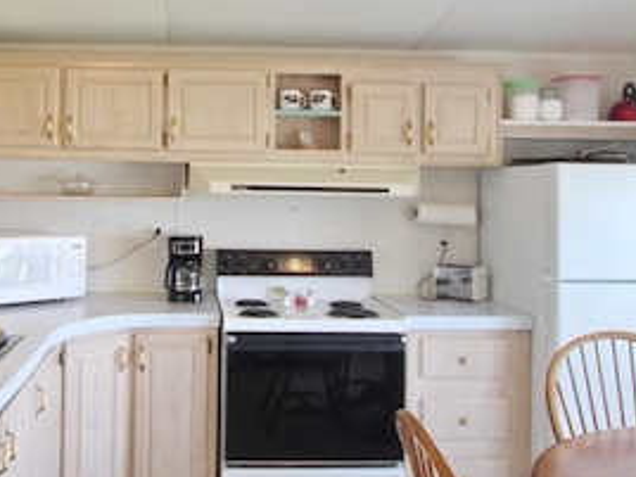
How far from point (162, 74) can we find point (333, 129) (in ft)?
3.06

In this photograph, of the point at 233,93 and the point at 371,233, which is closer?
the point at 233,93

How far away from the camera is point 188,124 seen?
276 cm

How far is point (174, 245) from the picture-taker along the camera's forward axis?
9.57 feet

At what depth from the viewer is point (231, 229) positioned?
3.18 meters

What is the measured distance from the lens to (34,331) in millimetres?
2117

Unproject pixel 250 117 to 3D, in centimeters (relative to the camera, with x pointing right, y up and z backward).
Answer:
(-36, 62, -283)

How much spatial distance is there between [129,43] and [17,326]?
1.54 meters

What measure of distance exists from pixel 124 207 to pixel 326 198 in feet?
3.64

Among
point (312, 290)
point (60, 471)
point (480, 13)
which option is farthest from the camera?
point (312, 290)

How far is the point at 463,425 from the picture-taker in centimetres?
295

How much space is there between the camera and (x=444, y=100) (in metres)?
3.04

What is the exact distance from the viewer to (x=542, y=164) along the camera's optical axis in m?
2.89

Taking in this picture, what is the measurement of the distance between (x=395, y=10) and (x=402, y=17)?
93 mm

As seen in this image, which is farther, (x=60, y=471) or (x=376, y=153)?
(x=376, y=153)

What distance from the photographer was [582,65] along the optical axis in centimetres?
342

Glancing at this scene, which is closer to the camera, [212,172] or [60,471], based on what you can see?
[60,471]

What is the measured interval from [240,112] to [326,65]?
0.51m

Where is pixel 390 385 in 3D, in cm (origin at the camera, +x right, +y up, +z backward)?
(27, -62, -277)

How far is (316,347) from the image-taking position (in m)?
2.67

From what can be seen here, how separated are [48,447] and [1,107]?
1559 mm

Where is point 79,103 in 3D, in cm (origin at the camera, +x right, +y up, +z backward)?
(-119, 67, -263)

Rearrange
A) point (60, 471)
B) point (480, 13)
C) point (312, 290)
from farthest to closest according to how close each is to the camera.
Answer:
point (312, 290)
point (480, 13)
point (60, 471)
